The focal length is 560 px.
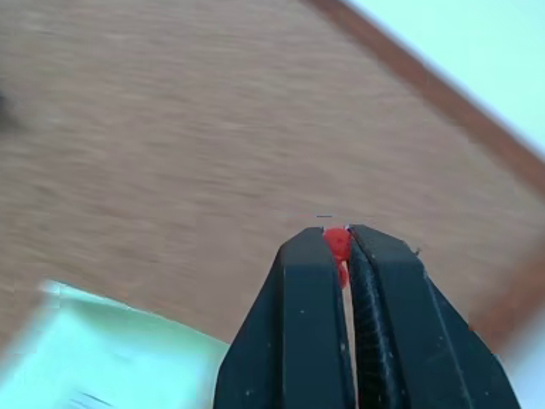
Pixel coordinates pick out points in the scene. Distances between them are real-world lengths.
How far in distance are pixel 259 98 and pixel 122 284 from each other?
101 mm

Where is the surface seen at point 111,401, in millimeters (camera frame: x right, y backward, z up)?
(-45, -155, -54)

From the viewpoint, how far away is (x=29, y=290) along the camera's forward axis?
0.559 feet

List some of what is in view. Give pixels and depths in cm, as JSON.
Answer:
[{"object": "red pin", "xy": [337, 239], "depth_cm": 9.6}]

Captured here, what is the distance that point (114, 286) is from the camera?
0.577ft

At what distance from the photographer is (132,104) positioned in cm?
22.3

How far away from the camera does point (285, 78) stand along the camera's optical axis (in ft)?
0.81

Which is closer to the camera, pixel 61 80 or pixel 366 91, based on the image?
pixel 61 80

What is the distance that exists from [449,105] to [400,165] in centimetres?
4.9

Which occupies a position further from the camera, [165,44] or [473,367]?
[165,44]

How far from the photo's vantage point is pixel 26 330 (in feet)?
0.54

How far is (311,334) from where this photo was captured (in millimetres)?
68

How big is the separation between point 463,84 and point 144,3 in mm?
163

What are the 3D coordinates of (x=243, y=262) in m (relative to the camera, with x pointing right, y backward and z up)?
(-0.010, -0.189, -0.019)

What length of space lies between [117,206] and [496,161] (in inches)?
6.19

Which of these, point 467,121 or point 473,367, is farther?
point 467,121

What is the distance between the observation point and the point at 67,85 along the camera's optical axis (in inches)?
8.77

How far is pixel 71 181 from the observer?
19.7 centimetres
